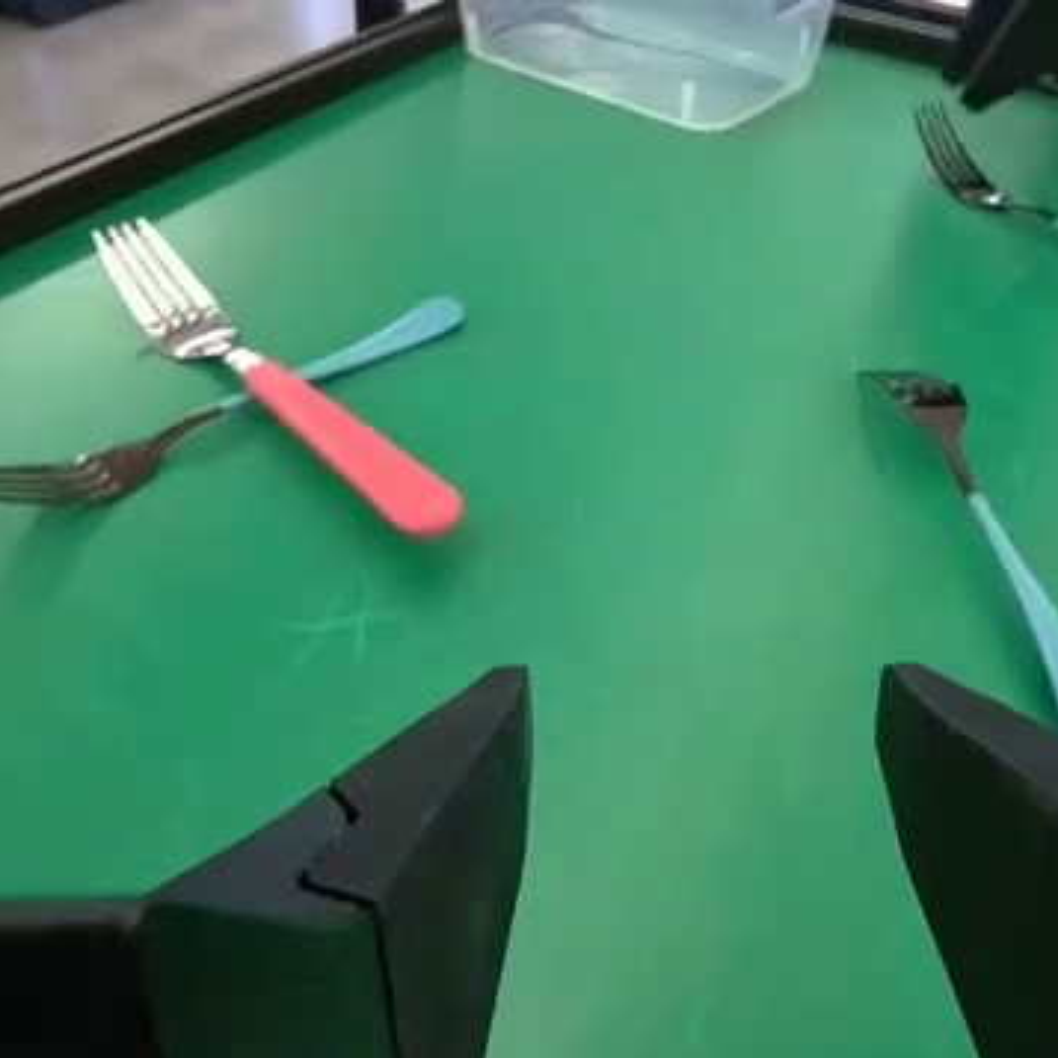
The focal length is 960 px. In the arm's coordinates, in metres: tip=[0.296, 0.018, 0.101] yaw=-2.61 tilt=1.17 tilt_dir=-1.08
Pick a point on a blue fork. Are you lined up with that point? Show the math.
Blue fork: at (1012, 579)
Where the gripper would land if lowered straight down: (619, 1054)
Error right in the image ≈ 0.113 m
Error up in the image ≈ 0.126 m
Image right, in the arm's axes = (cos(yaw), sin(yaw)) = (cos(-2.61), sin(-2.61)) = (-0.862, -0.507)
Image up, in the arm's axes = (-sin(yaw), cos(yaw)) = (0.507, -0.862)
Move = error right · image right + error up · image up = 0.113 · (-0.862, -0.507) + 0.126 · (0.507, -0.862) = (-0.034, -0.166) m
New position = tip + move = (0.296, 0.018) + (-0.034, -0.166) = (0.262, -0.148) m
Distance to move = √((-0.034)² + (-0.166)²) = 0.169 m
Lined up (within 0.02 m)? 0.169 ≥ 0.02, so no
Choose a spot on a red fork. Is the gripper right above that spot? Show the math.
Red fork: at (351, 446)
Where the gripper would land if lowered straight down: (619, 1054)
Error right in the image ≈ -0.081 m
Error up in the image ≈ 0.157 m
Image right, in the arm's axes = (cos(yaw), sin(yaw)) = (cos(-2.61), sin(-2.61)) = (-0.862, -0.507)
Image up, in the arm's axes = (-sin(yaw), cos(yaw)) = (0.507, -0.862)
Move = error right · image right + error up · image up = -0.081 · (-0.862, -0.507) + 0.157 · (0.507, -0.862) = (0.149, -0.094) m
New position = tip + move = (0.296, 0.018) + (0.149, -0.094) = (0.445, -0.076) m
Distance to move = √(0.149² + (-0.094)²) = 0.176 m
Lined up (within 0.02 m)? 0.176 ≥ 0.02, so no
